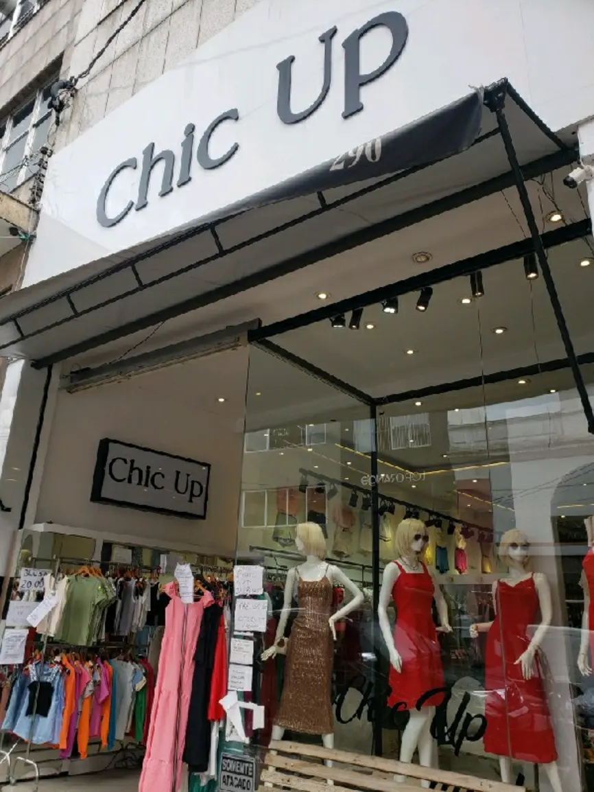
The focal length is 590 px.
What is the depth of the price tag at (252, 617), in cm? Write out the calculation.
Edge pixels: (250, 598), (250, 632)
Actual span ≈ 24.3 cm
Span in pixels = 632 − 598 = 34 px
Distance = focal length × actual span ÷ span in pixels = 590 × 24.3 ÷ 34 = 421.7 cm
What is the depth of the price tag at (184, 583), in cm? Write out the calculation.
Edge pixels: (184, 563), (184, 603)
Actual span ≈ 29.4 cm
Span in pixels = 603 − 563 = 40 px
Distance = focal length × actual span ÷ span in pixels = 590 × 29.4 ÷ 40 = 433.6 cm
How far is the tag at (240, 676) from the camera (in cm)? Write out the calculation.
Edge pixels: (240, 664), (240, 691)
Actual span ≈ 18.7 cm
Span in pixels = 691 − 664 = 27 px
Distance = focal length × actual span ÷ span in pixels = 590 × 18.7 ÷ 27 = 408.6 cm
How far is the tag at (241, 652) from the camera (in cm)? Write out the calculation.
Edge pixels: (240, 637), (240, 664)
Actual span ≈ 19.2 cm
Span in pixels = 664 − 637 = 27 px
Distance = focal length × actual span ÷ span in pixels = 590 × 19.2 ÷ 27 = 419.6 cm
